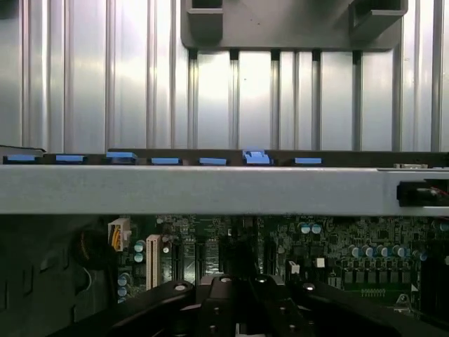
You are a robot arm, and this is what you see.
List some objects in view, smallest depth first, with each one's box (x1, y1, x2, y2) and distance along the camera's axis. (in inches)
gray metal bar: [0, 165, 449, 216]; 3.7 in
blue plastic clip: [6, 154, 36, 162]; 4.6 in
blue plastic clip: [295, 158, 322, 165]; 4.6 in
blue plastic clip: [199, 158, 227, 166]; 4.7 in
blue plastic clip: [106, 152, 138, 164]; 4.7 in
blue plastic clip: [151, 158, 182, 165]; 4.7 in
blue plastic clip: [243, 151, 272, 165]; 5.0 in
white power connector: [108, 218, 132, 251]; 9.0 in
gray plastic bracket: [180, 0, 408, 51]; 9.4 in
green circuit board: [119, 215, 449, 305]; 9.7 in

